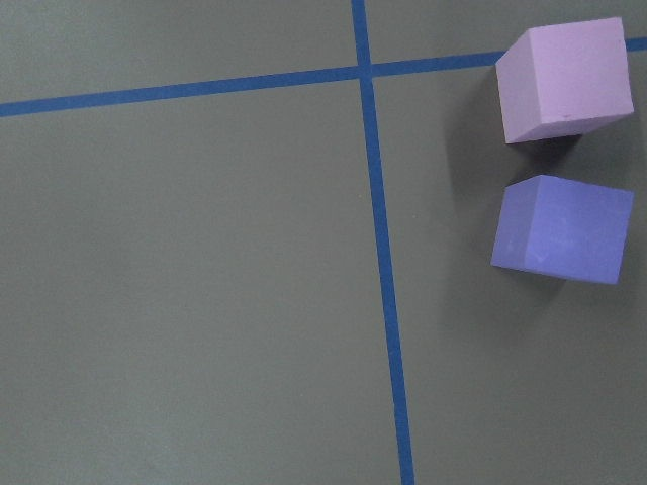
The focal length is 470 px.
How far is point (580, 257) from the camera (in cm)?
29.5
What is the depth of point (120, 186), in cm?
36.1
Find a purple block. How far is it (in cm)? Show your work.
Pixel: (562, 227)
Endpoints: (553, 275), (571, 180)
Apparent size = sqrt((571 - 553)^2 + (275 - 180)^2) = 97 px
True size: about 6.2 cm
Distance = focal length * true size / apparent size = 470 * 6.2 / 97 = 30.0 cm
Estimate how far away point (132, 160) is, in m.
0.361
